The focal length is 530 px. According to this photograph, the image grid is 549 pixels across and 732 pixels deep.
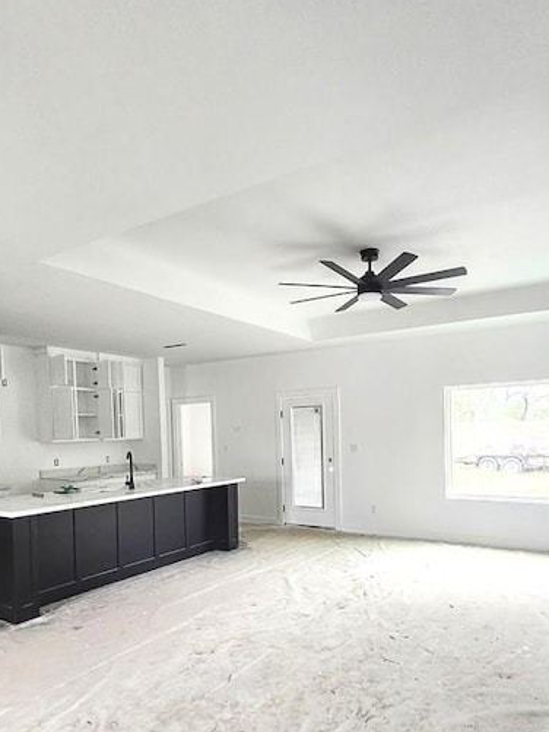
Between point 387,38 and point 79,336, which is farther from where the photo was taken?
point 79,336

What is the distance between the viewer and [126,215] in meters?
3.03

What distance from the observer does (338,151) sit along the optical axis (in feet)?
7.98

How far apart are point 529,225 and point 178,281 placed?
281 cm

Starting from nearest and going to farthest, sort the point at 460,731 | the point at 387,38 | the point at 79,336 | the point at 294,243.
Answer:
the point at 387,38
the point at 460,731
the point at 294,243
the point at 79,336

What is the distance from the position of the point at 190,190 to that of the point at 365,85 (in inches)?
41.8

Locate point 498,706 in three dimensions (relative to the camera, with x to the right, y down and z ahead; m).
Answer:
(1.17, 1.78, 2.52)

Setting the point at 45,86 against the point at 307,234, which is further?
the point at 307,234

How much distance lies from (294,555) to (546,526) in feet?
9.51

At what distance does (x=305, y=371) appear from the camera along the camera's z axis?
25.3 ft

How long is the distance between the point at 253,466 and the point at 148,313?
3715 millimetres

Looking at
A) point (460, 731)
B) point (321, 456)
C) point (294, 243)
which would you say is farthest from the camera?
point (321, 456)

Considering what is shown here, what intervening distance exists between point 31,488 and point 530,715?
20.5 feet

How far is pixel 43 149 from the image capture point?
238cm

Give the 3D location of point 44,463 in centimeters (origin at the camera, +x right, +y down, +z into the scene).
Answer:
(-310, 137, 703)

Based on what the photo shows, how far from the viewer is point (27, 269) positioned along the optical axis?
3816mm

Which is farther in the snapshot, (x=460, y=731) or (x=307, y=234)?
(x=307, y=234)

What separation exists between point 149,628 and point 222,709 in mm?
1313

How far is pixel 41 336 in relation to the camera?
6.33 metres

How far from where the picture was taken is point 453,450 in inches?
260

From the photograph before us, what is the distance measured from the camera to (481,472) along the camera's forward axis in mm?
6385

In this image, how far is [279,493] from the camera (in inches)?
308

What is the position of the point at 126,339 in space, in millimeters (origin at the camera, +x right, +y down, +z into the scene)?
(-1784, -252, 6514)
